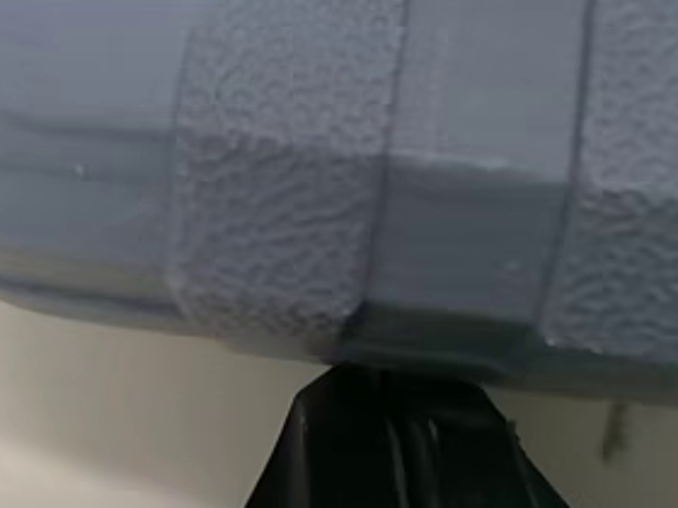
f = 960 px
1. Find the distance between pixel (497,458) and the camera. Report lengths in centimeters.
7.2
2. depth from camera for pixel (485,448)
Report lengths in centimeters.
7.2
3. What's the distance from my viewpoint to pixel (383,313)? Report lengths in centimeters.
6.4
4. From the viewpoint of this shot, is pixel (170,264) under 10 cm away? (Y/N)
Y
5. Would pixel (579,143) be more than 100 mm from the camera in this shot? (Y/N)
N
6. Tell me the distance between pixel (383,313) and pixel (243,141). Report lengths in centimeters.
1.5
